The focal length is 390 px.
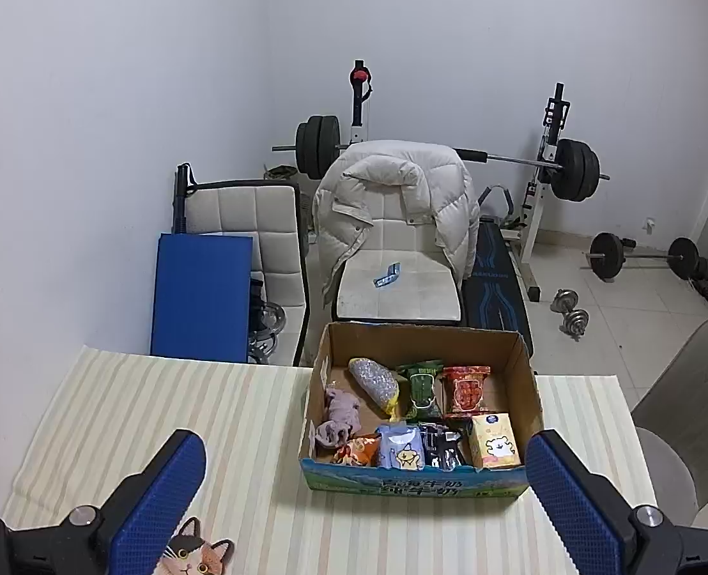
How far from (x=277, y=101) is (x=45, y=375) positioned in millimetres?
1731

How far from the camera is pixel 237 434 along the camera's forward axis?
0.60 metres

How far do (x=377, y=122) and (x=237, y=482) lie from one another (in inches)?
72.31

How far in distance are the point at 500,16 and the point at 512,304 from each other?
4.701ft

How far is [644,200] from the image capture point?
77.59 inches

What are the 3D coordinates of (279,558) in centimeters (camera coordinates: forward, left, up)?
(44.2, 10.6, -37.1)

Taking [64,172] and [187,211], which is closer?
[64,172]

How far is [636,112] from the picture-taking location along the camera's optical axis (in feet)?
5.42

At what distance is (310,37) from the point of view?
1.67 metres

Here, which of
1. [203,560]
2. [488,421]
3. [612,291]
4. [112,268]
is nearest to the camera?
[203,560]

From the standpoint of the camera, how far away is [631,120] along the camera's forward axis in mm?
1688

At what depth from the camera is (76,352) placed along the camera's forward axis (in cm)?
72.6

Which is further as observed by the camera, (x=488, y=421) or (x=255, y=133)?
(x=255, y=133)

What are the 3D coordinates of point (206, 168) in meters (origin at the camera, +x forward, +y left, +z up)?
(1.310, 0.533, 0.437)

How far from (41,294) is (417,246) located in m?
1.25

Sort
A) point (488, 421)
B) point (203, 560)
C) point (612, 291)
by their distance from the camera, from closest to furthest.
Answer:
point (203, 560) < point (488, 421) < point (612, 291)

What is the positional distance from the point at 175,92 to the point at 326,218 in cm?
72.6

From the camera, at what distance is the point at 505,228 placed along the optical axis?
2.16 metres

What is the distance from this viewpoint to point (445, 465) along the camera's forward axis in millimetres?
531

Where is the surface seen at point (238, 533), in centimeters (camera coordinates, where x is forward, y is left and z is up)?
(47.0, 17.0, -35.0)

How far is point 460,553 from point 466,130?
1948 mm

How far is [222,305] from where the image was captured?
3.588 ft

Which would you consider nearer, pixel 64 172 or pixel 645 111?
pixel 64 172
